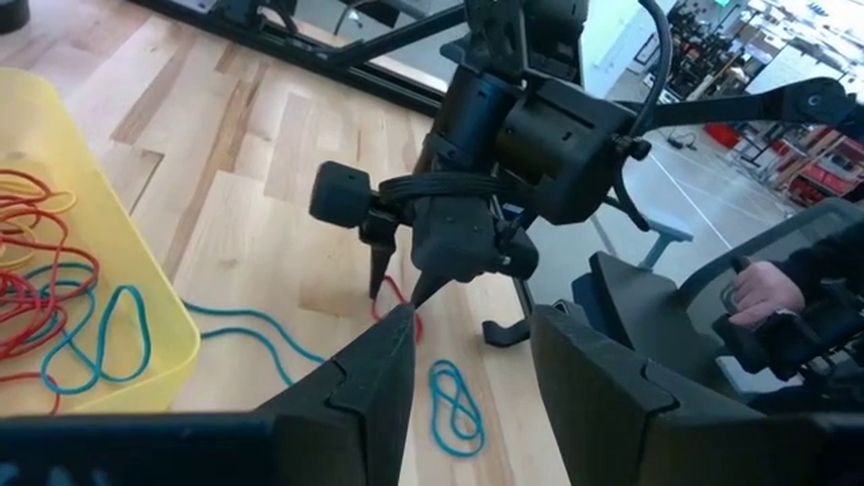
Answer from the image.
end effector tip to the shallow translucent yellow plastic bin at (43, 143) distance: 37.4 cm
